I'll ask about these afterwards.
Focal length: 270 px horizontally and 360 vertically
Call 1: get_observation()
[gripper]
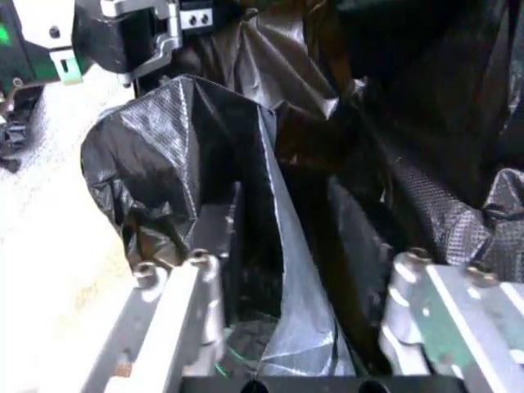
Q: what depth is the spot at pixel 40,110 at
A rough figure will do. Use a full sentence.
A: In camera coordinates, the spot at pixel 40,110 has a depth of 32 inches.
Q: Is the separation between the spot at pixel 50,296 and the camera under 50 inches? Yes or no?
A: Yes.
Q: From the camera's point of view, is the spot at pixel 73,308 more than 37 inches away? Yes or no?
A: No.
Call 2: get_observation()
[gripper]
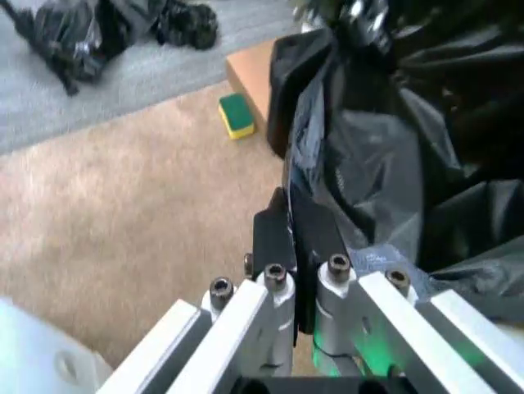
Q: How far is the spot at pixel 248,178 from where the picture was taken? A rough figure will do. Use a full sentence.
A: The distance from the camera to the spot at pixel 248,178 comes out to 26 inches.
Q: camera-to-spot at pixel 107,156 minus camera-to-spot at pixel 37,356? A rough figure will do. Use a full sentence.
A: The spot at pixel 107,156 is more remote from the camera than the spot at pixel 37,356 by 16 inches.
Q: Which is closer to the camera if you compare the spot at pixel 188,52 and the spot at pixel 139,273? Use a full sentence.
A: Looking at the spot at pixel 188,52 and the spot at pixel 139,273, what sits nearer the lens is the spot at pixel 139,273.
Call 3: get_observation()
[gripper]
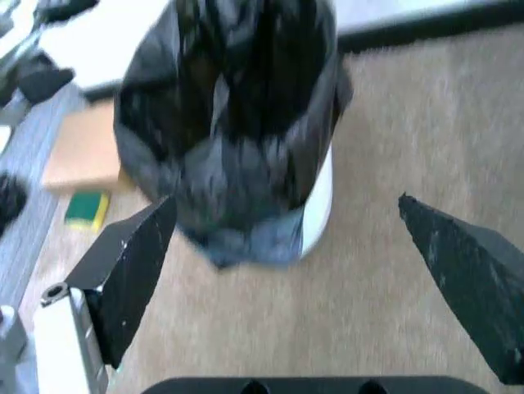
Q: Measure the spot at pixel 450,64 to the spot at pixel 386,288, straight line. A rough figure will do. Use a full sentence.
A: The spot at pixel 386,288 lies at a distance from the spot at pixel 450,64 of about 14 inches.
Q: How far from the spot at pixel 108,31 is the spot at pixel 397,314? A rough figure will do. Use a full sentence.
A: A string stretched from the spot at pixel 397,314 to the spot at pixel 108,31 would measure 31 inches.
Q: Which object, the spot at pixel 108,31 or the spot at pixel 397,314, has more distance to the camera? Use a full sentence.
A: Of the pair the spot at pixel 108,31 and the spot at pixel 397,314, the one farther out is the spot at pixel 108,31.
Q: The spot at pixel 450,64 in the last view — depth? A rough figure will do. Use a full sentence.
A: The camera depth at the spot at pixel 450,64 in the last view is 20 inches.
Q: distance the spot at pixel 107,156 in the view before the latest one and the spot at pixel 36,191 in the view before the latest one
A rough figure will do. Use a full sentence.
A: The 3D distance between the spot at pixel 107,156 in the view before the latest one and the spot at pixel 36,191 in the view before the latest one comes to 6 inches.
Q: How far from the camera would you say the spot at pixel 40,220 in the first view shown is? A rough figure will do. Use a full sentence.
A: The estimated depth of the spot at pixel 40,220 in the first view shown from the camera is 27 inches.
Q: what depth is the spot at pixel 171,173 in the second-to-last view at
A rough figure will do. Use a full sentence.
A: The camera depth at the spot at pixel 171,173 in the second-to-last view is 25 inches.
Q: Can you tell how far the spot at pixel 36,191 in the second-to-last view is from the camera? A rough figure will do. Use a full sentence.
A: The z-distance from the camera to the spot at pixel 36,191 in the second-to-last view is 24 inches.
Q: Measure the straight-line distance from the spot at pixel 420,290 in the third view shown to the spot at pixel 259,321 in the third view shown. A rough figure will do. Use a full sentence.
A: The segment joining the spot at pixel 420,290 in the third view shown and the spot at pixel 259,321 in the third view shown has a length of 10 inches.
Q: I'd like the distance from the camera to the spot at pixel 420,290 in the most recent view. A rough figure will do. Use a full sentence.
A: The camera is separated from the spot at pixel 420,290 in the most recent view by 16 inches.
